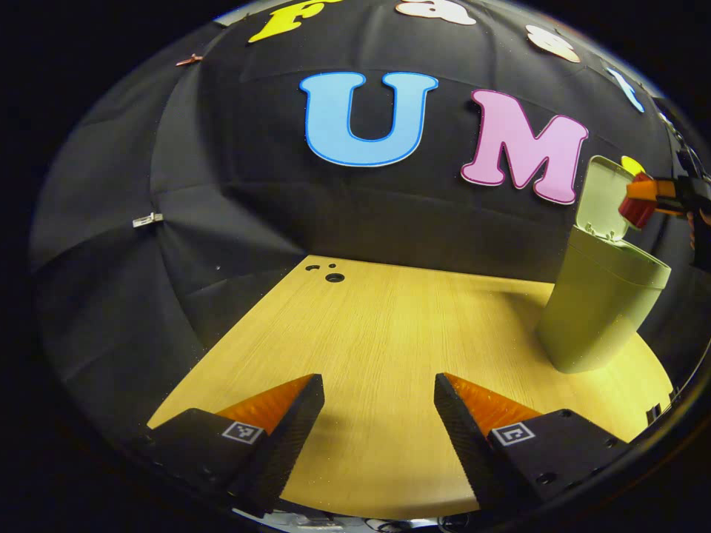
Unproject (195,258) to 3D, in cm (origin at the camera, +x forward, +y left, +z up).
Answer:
(63.3, 51.1, 3.2)

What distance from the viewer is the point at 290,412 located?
0.326 feet

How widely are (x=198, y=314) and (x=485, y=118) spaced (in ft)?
3.452

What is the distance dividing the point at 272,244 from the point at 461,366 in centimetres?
65.1

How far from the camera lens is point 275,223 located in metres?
0.688

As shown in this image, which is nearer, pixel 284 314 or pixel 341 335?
pixel 341 335

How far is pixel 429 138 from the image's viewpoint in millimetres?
465

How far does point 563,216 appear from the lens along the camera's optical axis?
46.1cm

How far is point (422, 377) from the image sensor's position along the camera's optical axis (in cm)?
34.2

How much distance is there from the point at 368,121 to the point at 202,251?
0.633m

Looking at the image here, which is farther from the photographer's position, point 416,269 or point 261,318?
point 416,269

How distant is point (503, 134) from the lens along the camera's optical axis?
1.334ft

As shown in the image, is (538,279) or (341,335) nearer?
(341,335)

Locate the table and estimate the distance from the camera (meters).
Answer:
[375,333], 0.451 meters

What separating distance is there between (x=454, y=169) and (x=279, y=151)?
448 mm

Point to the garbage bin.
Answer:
(601, 308)

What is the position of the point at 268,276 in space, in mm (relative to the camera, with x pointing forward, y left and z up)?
(777, 300, -37)

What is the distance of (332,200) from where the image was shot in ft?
2.005

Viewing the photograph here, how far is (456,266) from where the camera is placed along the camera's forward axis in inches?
26.05
